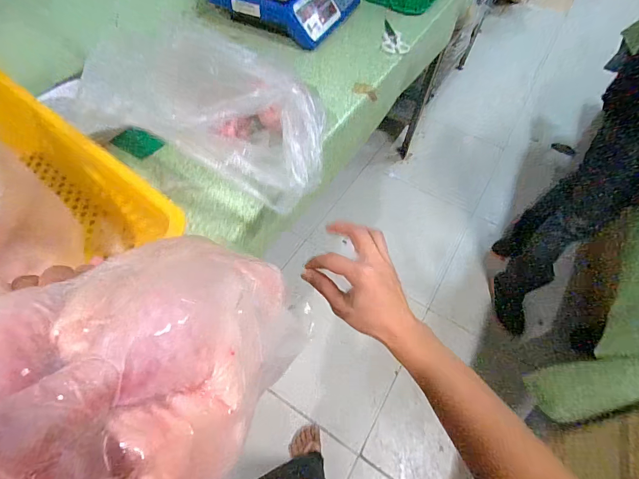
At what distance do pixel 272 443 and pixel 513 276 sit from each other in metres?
1.08

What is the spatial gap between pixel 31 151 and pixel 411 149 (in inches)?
67.57

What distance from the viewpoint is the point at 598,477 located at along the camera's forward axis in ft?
2.34

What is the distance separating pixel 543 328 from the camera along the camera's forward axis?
1.22 meters

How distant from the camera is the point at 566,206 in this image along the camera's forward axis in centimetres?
116.0

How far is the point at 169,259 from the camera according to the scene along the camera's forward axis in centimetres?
17.9

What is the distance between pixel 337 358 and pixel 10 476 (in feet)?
3.88

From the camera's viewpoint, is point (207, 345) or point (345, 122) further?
point (345, 122)

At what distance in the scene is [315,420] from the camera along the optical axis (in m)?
1.15

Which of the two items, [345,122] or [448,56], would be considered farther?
[448,56]

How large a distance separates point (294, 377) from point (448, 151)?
1380 mm

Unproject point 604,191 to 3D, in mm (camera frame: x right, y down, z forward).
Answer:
(851, -144, 1026)

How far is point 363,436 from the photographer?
1.12 m

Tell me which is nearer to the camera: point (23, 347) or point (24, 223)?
point (23, 347)

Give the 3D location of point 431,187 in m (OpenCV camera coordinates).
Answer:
(0.566, -0.264, 1.726)

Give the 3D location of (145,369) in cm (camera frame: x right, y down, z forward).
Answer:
(-6.5, 4.8, 12.7)

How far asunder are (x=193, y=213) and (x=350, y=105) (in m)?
0.45

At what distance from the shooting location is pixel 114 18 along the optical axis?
2.759 ft

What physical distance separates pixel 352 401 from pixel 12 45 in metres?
1.28

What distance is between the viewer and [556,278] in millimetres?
1177

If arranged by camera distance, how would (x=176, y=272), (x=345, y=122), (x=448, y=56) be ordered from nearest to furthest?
1. (x=176, y=272)
2. (x=345, y=122)
3. (x=448, y=56)

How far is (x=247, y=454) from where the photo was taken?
3.582ft

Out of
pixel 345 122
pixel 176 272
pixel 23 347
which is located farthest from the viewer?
pixel 345 122
